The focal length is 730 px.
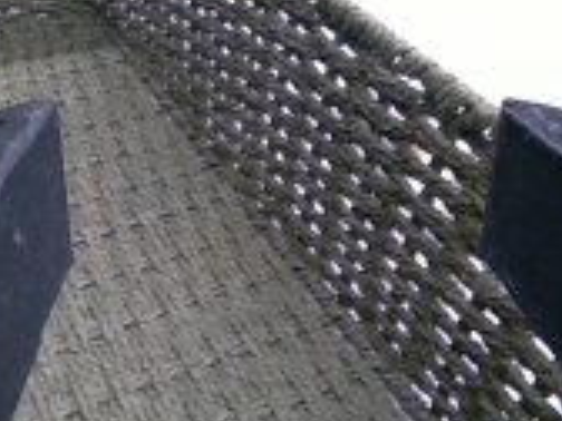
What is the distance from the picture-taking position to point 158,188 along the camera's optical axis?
1.053ft

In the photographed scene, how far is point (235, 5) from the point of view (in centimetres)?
27.7

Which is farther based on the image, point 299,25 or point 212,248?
point 212,248

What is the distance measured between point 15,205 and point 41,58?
0.328m

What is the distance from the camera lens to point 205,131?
13.33 inches

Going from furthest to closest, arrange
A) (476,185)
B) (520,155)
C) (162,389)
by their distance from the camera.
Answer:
1. (162,389)
2. (476,185)
3. (520,155)

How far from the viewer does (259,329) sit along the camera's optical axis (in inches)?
10.52

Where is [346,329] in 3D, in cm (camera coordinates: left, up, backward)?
(-2.4, -4.4, -27.2)

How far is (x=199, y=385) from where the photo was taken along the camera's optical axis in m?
0.247

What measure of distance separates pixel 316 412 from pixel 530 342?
0.080 metres

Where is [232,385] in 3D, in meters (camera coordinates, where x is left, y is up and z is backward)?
(0.017, -0.060, -0.248)

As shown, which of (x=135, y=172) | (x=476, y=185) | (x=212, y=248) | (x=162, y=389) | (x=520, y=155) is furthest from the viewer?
(x=135, y=172)

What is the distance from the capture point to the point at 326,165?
0.843 feet

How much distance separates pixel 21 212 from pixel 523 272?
0.070m

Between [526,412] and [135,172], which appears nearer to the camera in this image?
[526,412]

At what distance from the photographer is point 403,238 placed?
0.228m

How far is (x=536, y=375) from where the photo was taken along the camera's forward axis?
194mm

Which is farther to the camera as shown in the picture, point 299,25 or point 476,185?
point 299,25

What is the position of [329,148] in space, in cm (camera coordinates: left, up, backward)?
(-1.6, 2.1, -24.9)

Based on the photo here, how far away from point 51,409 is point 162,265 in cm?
7.3

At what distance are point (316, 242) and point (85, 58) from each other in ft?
0.644

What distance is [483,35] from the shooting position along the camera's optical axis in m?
0.481

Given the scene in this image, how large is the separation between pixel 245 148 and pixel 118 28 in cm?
14.8
